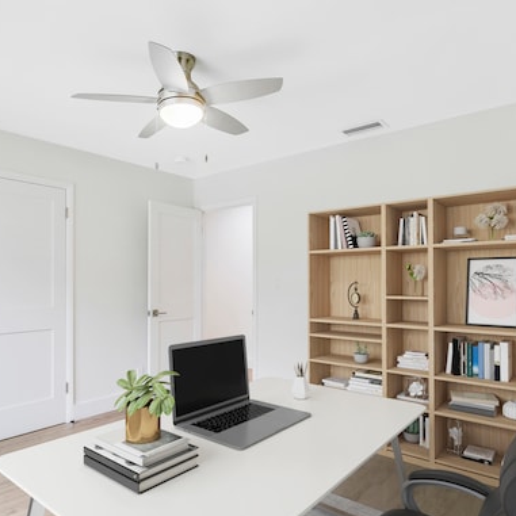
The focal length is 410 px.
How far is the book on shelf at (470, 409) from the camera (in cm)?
274.0
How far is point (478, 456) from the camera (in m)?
2.758
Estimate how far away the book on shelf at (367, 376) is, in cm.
328.3
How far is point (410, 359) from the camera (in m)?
3.043
